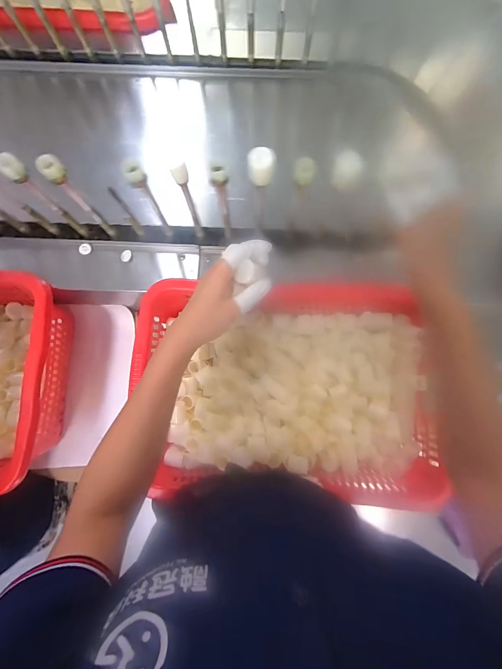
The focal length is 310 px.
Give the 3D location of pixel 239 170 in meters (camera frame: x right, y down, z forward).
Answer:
(-0.031, -0.429, 0.810)

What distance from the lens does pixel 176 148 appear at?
755mm

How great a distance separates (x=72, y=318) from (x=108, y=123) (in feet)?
1.497

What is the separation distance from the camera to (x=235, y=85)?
25.95 inches

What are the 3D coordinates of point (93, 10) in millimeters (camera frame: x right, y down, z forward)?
(-265, -543, 519)

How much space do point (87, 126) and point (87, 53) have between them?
0.162m

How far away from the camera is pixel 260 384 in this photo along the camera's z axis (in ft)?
2.080

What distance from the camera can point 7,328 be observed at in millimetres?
626

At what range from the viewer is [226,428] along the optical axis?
590mm

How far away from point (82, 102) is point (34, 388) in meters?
0.624

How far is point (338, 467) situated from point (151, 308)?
17.02 inches

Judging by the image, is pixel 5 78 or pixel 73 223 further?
pixel 5 78

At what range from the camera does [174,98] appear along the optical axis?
26.37 inches

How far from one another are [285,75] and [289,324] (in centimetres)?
52.5

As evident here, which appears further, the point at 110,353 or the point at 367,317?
the point at 110,353

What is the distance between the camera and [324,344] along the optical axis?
2.060ft

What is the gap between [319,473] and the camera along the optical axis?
54.8 centimetres

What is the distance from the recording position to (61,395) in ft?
2.084

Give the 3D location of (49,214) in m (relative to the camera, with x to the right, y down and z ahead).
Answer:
(-0.319, -0.189, 0.488)

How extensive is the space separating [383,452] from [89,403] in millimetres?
619

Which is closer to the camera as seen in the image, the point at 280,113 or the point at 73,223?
the point at 73,223

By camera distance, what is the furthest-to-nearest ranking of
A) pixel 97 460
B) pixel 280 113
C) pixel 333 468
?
1. pixel 280 113
2. pixel 333 468
3. pixel 97 460

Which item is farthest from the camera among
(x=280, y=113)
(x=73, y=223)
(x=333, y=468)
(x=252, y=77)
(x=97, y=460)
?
(x=280, y=113)
